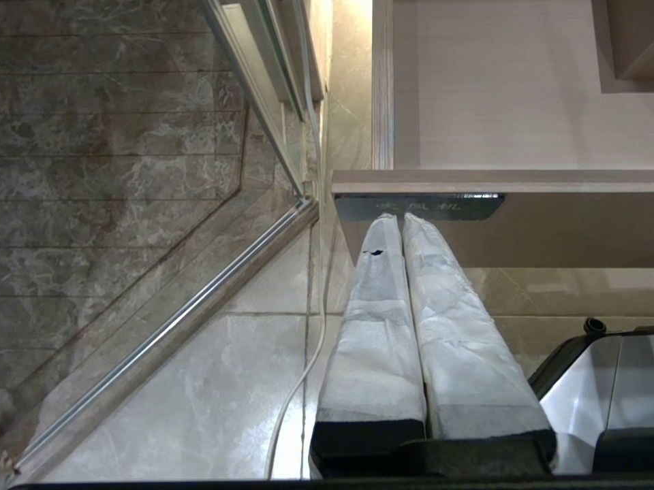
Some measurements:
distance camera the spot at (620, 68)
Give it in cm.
Somewhere near 39.6 cm.
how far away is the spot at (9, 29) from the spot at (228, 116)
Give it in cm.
I get 41.0 cm.
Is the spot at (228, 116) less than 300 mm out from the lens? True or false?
false
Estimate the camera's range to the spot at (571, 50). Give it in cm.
Somewhere near 41.4 cm.
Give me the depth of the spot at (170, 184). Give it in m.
0.667 m, roughly.
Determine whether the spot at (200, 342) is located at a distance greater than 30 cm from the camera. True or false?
true
